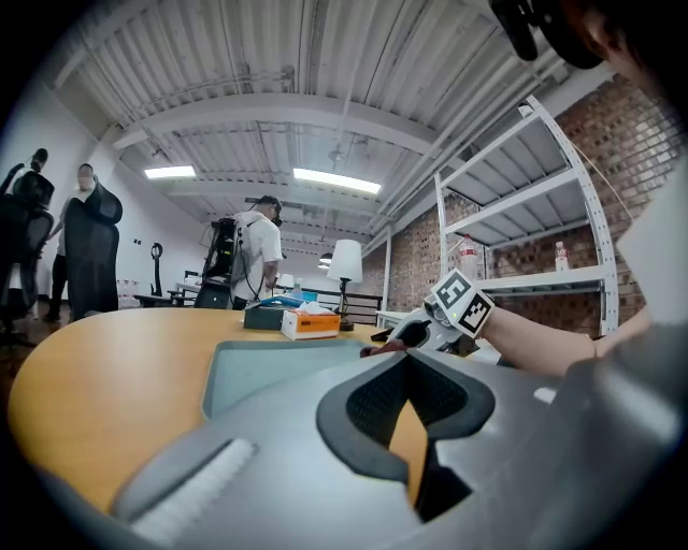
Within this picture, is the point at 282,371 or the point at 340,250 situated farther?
the point at 340,250

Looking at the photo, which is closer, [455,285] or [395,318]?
[455,285]

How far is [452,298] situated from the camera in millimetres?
223

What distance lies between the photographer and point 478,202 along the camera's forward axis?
4.112ft

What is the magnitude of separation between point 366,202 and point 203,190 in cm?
363.4

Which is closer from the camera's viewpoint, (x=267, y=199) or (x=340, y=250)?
(x=340, y=250)

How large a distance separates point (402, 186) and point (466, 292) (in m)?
2.601

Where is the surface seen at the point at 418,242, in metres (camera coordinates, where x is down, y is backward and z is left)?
(-0.543, -2.667, -1.256)

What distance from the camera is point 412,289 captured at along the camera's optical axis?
8.698 ft

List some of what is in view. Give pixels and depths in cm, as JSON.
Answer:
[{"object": "person", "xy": [256, 250], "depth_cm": 98.7}, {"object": "brick wall", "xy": [414, 252], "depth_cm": 275.7}]

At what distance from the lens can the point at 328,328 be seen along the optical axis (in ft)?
1.589

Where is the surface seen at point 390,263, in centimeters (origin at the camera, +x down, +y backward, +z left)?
(-21.5, -354.7, -98.7)

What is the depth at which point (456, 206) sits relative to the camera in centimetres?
178.9

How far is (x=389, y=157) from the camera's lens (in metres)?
2.124

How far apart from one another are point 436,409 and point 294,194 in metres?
3.573

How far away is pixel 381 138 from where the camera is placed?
154.6cm

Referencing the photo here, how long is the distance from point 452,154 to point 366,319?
3.134 meters

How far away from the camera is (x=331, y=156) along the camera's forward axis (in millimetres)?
1730
